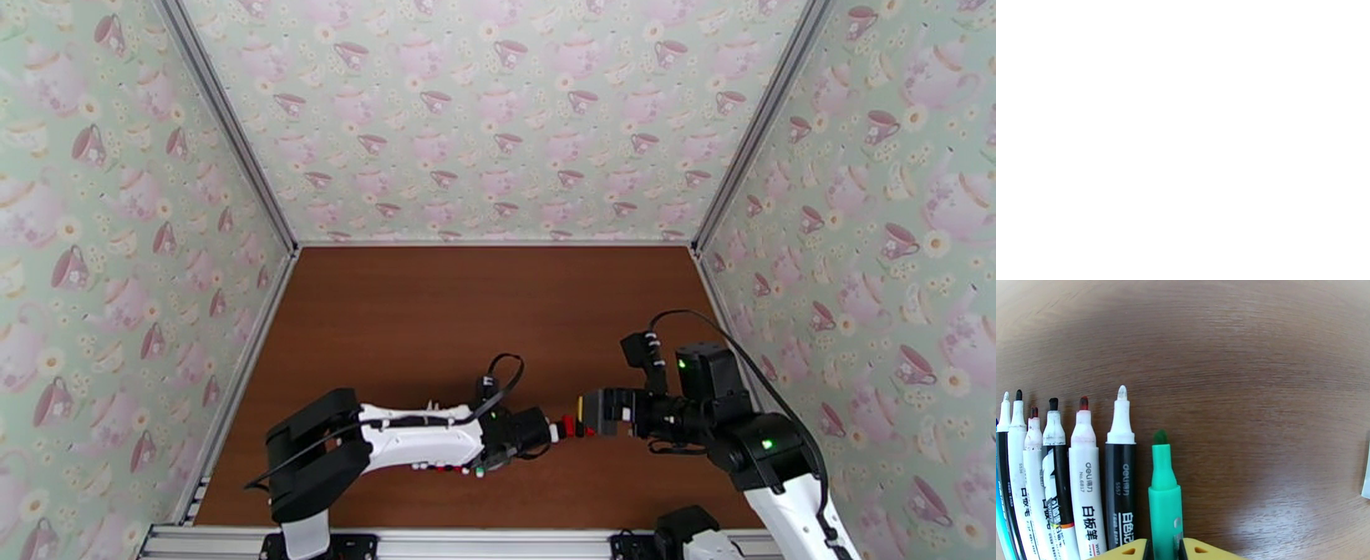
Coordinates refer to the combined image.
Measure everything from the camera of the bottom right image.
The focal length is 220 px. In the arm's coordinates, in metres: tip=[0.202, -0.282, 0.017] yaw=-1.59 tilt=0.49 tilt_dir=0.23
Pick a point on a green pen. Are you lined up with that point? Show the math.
Green pen: pixel (1164, 501)
Spot straight below the gripper: (1172, 544)
Error right in the image ≈ -0.003 m
Error up in the image ≈ 0.023 m
Image right, in the arm's axes = (cos(yaw), sin(yaw)) = (cos(-1.59), sin(-1.59)) = (-0.019, -1.000)
Image up, in the arm's axes = (-sin(yaw), cos(yaw)) = (1.000, -0.019)
Move = error right * image right + error up * image up = -0.003 * (-0.019, -1.000) + 0.023 * (1.000, -0.019) = (0.023, 0.003) m
New position = tip + move = (0.202, -0.282) + (0.023, 0.003) = (0.225, -0.279) m
Length of the move = sqrt(0.023^2 + 0.003^2) = 0.023 m
Lined up (within 0.02 m)? 0.023 >= 0.02, so no
